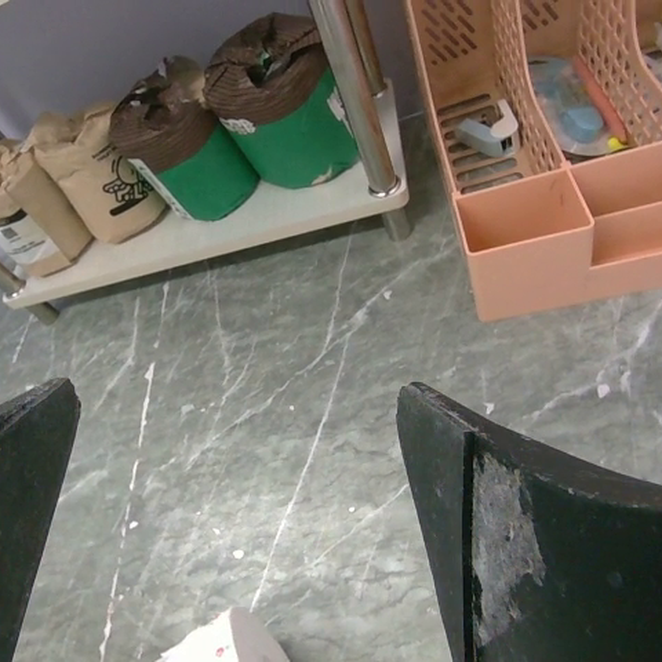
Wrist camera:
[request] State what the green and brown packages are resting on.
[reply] They are resting on a low white shelf with metal legs.
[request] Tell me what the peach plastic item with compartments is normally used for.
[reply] Sorting and storing small items or files
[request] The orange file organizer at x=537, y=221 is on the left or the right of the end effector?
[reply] right
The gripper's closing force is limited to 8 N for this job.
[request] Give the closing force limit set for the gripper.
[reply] 8 N
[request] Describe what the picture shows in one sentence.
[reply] Two dark gripper fingers reach over a grey marble-patterned surface, with brown and green bags on a low white shelf and a peach plastic organizer behind.
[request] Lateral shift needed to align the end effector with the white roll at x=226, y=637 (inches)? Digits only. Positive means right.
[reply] -0.6
